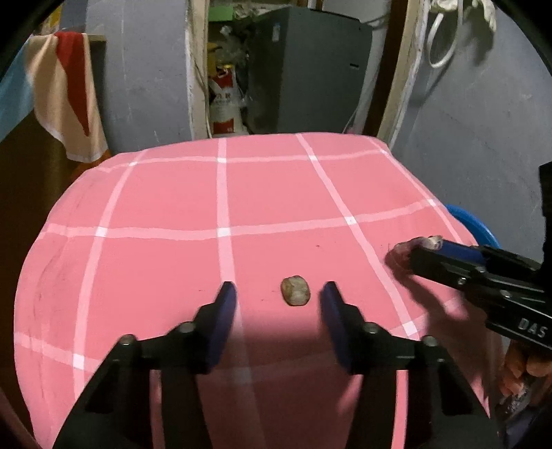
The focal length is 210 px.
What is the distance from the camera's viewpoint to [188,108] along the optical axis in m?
0.448

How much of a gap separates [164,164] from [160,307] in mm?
159

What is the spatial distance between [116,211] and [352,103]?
3.885ft

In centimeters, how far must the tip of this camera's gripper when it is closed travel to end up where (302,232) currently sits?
5.1

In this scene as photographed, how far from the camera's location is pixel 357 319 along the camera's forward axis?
0.275 ft

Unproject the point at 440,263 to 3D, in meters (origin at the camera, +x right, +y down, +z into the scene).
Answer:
(0.099, 0.018, 0.100)

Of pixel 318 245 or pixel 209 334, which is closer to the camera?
pixel 209 334

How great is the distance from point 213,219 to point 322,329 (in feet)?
0.370

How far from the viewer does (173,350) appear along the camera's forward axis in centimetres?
6.4

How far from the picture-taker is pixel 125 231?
135mm

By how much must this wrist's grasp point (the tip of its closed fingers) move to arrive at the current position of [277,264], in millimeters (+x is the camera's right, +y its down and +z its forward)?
(0, -14, 10)

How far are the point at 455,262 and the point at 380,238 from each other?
0.241 ft

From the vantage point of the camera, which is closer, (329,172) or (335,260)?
(335,260)

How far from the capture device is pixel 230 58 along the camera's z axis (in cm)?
105.4

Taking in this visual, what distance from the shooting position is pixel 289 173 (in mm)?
213

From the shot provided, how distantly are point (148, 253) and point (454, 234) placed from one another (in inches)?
10.59

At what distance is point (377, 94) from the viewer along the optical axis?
2.187ft

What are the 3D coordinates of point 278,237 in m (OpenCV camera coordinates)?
(0.001, 0.003, 0.157)

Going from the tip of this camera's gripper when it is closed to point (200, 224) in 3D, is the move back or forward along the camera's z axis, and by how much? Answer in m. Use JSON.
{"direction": "forward", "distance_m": 0.026}

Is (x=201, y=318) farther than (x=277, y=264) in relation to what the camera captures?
No

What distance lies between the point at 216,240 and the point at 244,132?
1.429 meters

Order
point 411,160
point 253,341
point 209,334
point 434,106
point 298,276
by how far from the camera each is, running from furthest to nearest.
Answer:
point 411,160, point 434,106, point 298,276, point 253,341, point 209,334

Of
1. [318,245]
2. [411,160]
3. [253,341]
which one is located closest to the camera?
[253,341]

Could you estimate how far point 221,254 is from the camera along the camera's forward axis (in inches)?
5.58

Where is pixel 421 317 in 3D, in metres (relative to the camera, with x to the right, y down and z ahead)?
(0.099, 0.058, 0.112)

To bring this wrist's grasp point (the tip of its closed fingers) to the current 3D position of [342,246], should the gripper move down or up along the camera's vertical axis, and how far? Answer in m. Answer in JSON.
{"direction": "up", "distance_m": 0.025}

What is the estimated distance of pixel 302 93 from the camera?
82.8 centimetres
